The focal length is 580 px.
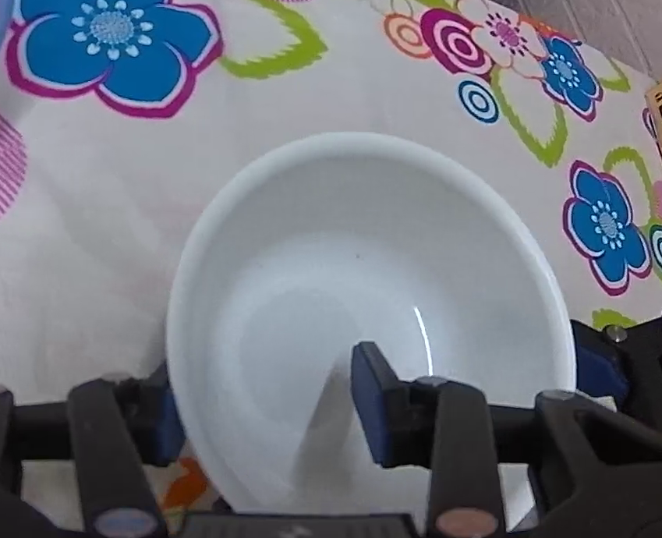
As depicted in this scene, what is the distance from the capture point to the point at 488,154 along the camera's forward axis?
27.8cm

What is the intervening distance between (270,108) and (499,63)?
16.2 centimetres

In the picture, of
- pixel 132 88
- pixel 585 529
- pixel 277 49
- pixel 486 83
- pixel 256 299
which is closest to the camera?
pixel 585 529

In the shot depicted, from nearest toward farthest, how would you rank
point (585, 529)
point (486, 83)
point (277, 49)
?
point (585, 529), point (277, 49), point (486, 83)

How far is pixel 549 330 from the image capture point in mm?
160

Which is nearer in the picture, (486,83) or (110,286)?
(110,286)

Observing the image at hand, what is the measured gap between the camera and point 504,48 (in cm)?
32.3

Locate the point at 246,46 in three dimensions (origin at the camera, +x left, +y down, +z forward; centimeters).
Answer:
(3.5, -9.2, 22.8)

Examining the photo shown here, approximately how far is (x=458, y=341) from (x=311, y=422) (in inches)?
2.08

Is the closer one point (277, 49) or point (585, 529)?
point (585, 529)

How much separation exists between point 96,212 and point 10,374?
2.33 inches

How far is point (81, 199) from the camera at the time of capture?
0.174 m

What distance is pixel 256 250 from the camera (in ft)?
0.510

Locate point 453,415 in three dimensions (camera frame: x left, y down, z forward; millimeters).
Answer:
(-21, 25, 97)

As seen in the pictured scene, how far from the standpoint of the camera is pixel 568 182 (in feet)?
1.002

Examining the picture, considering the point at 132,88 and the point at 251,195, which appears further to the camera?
the point at 132,88

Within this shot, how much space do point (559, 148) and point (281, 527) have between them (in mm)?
301

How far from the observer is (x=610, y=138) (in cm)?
35.0

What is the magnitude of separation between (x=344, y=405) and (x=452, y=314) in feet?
0.144

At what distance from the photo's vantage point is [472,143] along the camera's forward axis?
275mm

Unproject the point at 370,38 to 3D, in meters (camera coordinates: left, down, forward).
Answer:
(-0.020, -0.111, 0.267)

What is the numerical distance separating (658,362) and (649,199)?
9.50 inches

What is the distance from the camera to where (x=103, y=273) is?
0.560 feet
